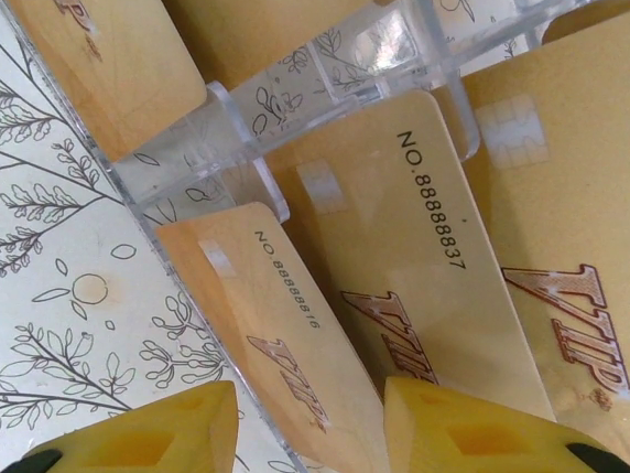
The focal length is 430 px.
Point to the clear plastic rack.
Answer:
[186, 137]

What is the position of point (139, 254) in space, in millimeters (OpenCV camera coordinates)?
(-49, 5, 119)

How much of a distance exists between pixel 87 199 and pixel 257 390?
73 mm

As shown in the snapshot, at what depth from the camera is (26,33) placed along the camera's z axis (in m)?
0.10

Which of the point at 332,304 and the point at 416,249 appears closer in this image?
the point at 416,249

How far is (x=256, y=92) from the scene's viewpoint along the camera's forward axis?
4.73 inches

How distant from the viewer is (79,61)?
9.0 centimetres

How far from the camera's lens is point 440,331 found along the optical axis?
3.24 inches

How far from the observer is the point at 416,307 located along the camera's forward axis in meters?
0.08

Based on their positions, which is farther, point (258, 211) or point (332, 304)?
point (332, 304)

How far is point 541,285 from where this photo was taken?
76 mm

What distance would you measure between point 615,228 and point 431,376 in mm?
46

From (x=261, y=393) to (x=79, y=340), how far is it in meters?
0.05

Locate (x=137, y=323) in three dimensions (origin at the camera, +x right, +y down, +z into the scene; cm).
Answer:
(-5.1, 2.5, 12.2)

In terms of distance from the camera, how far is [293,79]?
0.402 ft

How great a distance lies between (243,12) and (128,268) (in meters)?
0.08

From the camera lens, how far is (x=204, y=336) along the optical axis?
12.9 cm
